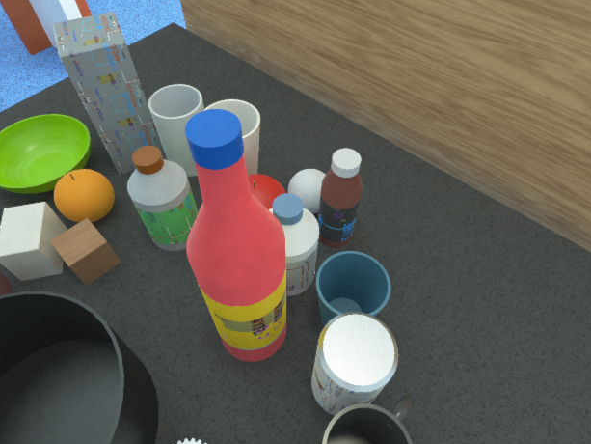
Which one is more in the foreground, the bottle at pixel x=339, y=199 or the point at x=384, y=69?
(A) the point at x=384, y=69 (B) the bottle at pixel x=339, y=199
B
Which one is more in the foreground, the point at x=187, y=14 or the ball at pixel x=308, y=188?
(A) the ball at pixel x=308, y=188 (B) the point at x=187, y=14
A
Which one is more in the foreground, the point at x=111, y=1 or the mug at pixel x=174, y=126?
(A) the point at x=111, y=1 (B) the mug at pixel x=174, y=126
B
Which one is more in the foreground, the point at x=70, y=95 or the point at x=295, y=383?
(A) the point at x=295, y=383 (B) the point at x=70, y=95
A
Which one is more in the foreground, the point at x=137, y=138 or the cube at pixel x=85, y=251?
(A) the cube at pixel x=85, y=251 (B) the point at x=137, y=138
A
Please report the distance between the lens and the point at x=545, y=41.
(A) 95.1 centimeters (B) 44.3 centimeters
B
